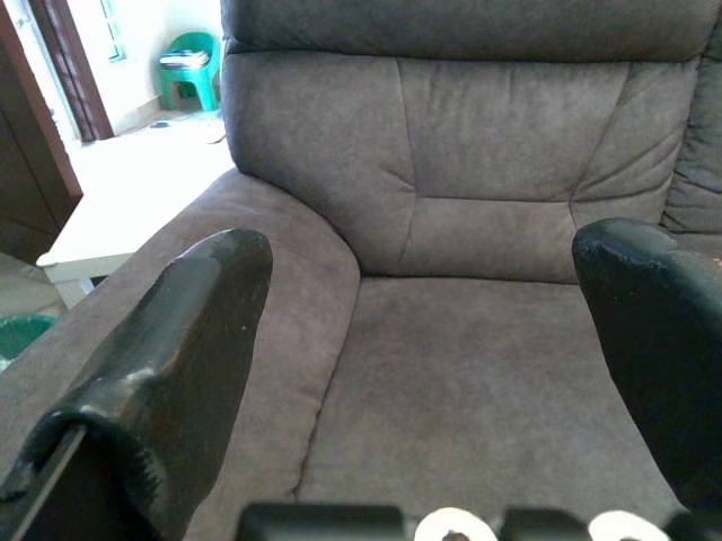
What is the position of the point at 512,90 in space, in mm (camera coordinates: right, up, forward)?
(215, 237, 644)

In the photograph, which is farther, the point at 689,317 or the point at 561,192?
the point at 561,192

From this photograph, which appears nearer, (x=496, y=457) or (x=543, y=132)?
(x=496, y=457)

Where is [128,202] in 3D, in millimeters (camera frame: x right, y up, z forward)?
(-588, 137, 1135)

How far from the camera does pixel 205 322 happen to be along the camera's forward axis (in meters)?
0.066

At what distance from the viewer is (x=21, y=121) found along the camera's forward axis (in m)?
1.078

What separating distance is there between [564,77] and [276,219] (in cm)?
45.5

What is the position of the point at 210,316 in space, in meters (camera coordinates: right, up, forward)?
(-0.023, -0.009, 0.067)

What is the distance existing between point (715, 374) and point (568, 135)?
2.176 feet

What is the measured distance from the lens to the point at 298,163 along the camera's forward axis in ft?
2.198

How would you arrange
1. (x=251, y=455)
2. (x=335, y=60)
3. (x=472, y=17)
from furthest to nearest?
(x=335, y=60)
(x=472, y=17)
(x=251, y=455)

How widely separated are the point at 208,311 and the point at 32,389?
1.268 ft

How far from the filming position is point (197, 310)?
6.5 centimetres

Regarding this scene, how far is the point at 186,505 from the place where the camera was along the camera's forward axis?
66 mm

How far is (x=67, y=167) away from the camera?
1.135 m

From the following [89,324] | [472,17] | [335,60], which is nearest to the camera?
[89,324]

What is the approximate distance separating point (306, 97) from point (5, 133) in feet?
3.138

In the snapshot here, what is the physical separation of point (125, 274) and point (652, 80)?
2.433ft

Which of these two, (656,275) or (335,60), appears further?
(335,60)

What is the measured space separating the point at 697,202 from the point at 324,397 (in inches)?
24.07

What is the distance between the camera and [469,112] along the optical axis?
646mm

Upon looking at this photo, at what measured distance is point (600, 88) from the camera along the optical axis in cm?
64.3

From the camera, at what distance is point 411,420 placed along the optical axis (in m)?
0.471
